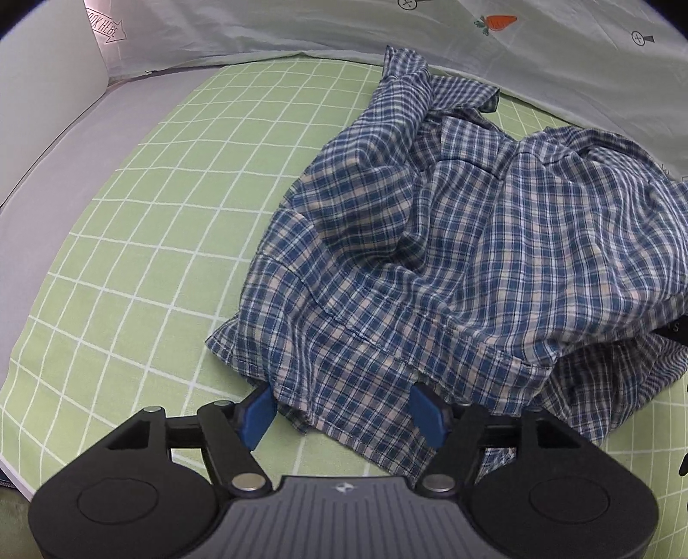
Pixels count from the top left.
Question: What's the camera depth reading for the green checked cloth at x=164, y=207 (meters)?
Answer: around 0.244 meters

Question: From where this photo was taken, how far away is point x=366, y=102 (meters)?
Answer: around 0.326 meters

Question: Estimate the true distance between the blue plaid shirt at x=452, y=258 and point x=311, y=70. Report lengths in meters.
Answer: around 0.372 meters

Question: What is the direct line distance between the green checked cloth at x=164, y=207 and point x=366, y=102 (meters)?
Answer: around 0.261 meters

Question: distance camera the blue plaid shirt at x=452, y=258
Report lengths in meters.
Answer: around 0.215 meters

